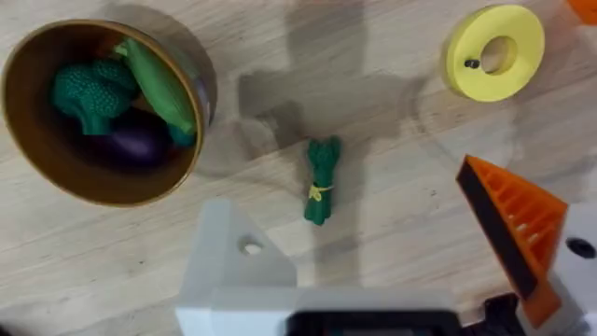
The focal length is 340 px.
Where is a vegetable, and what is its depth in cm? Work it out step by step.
Location: (319, 180)
Edge pixels: (312, 222), (326, 138)
Span in pixels = sqrt((326 - 312)^2 + (222 - 138)^2) = 85 px
Real span ≈ 9.4 cm
Distance = focal length * real span / span in pixels = 340 * 9.4 / 85 = 37.6 cm
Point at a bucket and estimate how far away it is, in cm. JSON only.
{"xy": [37, 159], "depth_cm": 26.8}
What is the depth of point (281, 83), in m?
0.345
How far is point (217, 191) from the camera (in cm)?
37.6
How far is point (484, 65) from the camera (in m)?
0.344
